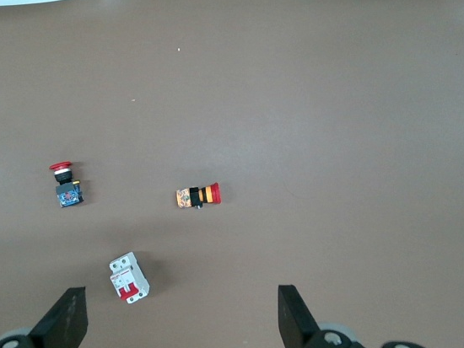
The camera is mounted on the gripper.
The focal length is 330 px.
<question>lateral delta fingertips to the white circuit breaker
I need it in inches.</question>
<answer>Around 4.1in to the left.</answer>
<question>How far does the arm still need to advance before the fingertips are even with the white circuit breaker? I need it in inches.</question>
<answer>14.0in or so.</answer>
